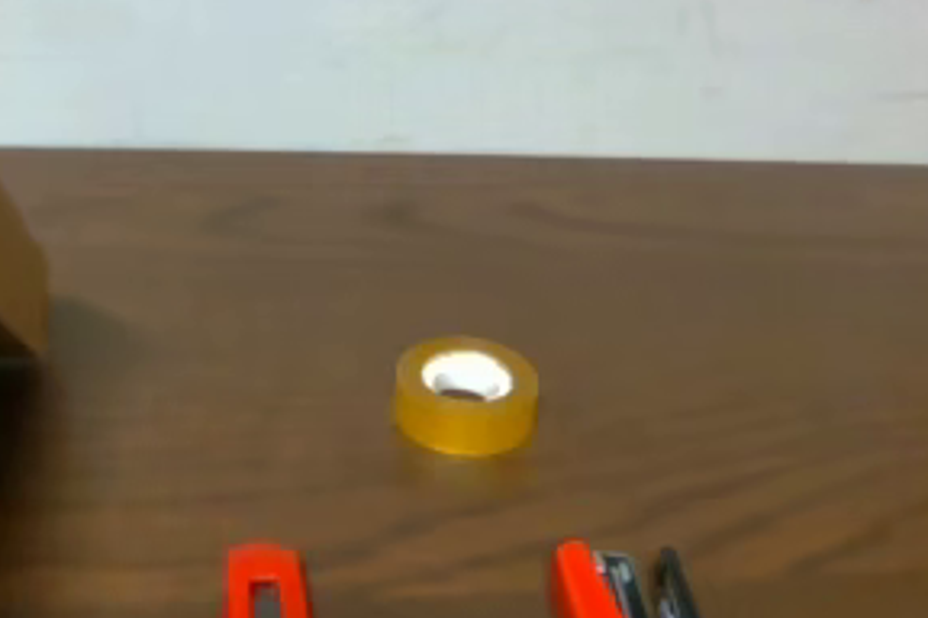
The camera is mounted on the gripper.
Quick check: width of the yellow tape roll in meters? 0.054 m, roughly.
